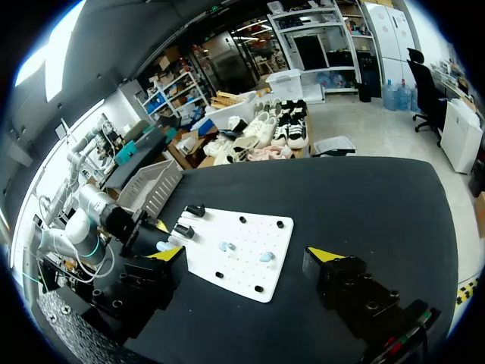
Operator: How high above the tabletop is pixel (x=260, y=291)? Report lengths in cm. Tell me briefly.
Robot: Pixel (x=260, y=291) is 1.5 centimetres above the tabletop.
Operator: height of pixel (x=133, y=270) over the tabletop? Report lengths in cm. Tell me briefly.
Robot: Relative to the tabletop, the height of pixel (x=133, y=270) is 22.3 centimetres.
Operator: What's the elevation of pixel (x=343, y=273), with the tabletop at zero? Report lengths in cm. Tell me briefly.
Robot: Measured up from the tabletop, pixel (x=343, y=273) is at 18.4 centimetres.
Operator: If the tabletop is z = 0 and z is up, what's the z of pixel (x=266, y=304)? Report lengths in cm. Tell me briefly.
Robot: Relative to the tabletop, the height of pixel (x=266, y=304) is 0.0 centimetres.
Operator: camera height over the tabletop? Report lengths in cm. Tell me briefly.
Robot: The camera is 26.5 centimetres above the tabletop.
